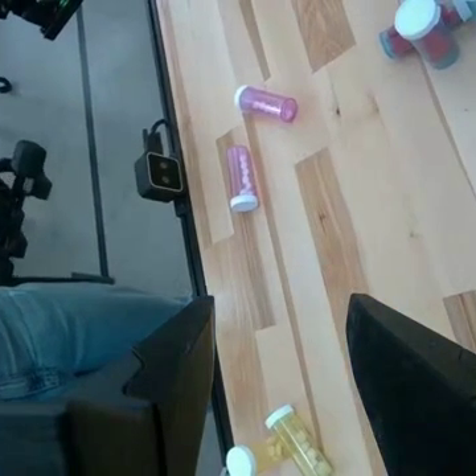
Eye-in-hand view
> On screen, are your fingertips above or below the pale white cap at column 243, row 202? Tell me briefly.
The fingertips appear below the pale white cap at column 243, row 202 in the picture.
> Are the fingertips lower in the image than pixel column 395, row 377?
Nope.
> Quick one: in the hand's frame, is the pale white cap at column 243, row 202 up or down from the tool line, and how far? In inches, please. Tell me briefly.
The gripper should go 2 inches down.
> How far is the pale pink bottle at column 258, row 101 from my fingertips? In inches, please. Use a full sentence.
The pale pink bottle at column 258, row 101 is located 14 inches from the end effector's fingertips.
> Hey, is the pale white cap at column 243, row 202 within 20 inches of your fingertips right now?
Yep.
